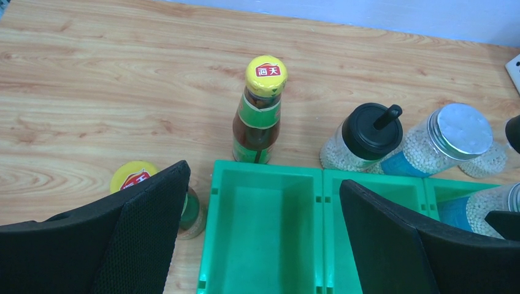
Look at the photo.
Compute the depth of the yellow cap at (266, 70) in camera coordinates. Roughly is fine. 20 cm.
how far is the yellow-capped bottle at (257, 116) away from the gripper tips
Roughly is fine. 10 cm.
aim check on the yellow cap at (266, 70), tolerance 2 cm Yes.
